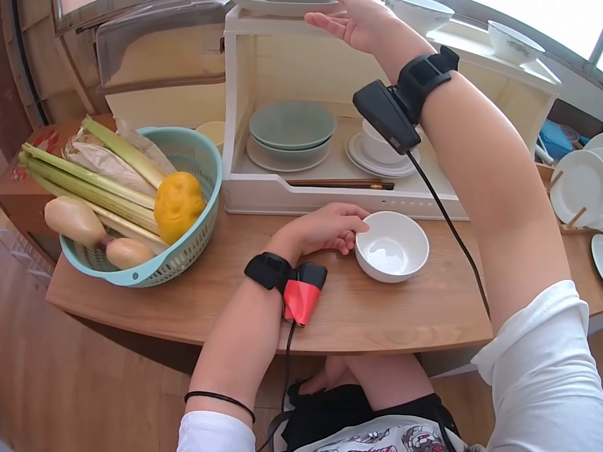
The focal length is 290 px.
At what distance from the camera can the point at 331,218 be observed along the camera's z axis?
0.347 meters

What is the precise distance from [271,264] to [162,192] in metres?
0.159

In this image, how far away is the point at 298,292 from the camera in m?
0.330

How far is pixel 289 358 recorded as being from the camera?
37.22 inches

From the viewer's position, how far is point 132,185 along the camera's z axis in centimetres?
35.7

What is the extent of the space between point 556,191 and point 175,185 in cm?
75.8

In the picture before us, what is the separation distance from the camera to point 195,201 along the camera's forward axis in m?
0.326

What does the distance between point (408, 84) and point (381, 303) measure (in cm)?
27.7

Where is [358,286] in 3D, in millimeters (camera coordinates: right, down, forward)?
(78, 84, 387)

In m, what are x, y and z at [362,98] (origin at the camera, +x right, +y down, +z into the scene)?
(0.051, -0.113, 0.233)

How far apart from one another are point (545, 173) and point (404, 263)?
509 millimetres

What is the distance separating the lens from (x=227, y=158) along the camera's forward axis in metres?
0.409

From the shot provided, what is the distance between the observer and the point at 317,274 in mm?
345

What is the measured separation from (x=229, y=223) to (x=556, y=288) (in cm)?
41.6

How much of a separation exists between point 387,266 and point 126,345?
29.11 inches

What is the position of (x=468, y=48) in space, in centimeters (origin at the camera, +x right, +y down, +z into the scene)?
(28.1, -31.6, 36.9)

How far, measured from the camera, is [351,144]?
0.513 metres

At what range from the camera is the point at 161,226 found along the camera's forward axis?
31.9 cm
